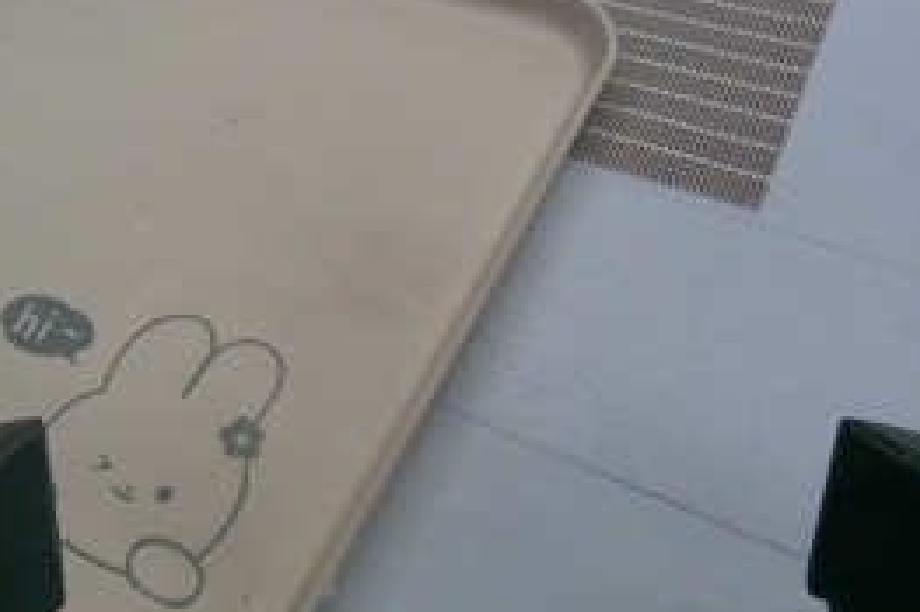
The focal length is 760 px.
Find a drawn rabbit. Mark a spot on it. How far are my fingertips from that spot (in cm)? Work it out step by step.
Where the fingertips would meet: at (422, 442), depth ≈ 11.2 cm
Drawn rabbit: at (155, 466), depth ≈ 19.6 cm
Ahead = object depth − fingertip depth = 19.6 − 11.2 = 8.4 cm
Right of the fingertips ≈ -6.2 cm
Down from the fingertips ≈ 1.1 cm
Straight-line distance = √(ahead² + right² + down²) = √(8.4² + (-6.2)² + 1.1²) = 10.5 cm
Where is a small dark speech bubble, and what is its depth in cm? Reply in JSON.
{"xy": [47, 326], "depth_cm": 22.1}
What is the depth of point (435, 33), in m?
0.27
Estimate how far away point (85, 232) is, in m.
0.24
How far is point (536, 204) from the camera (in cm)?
21.2
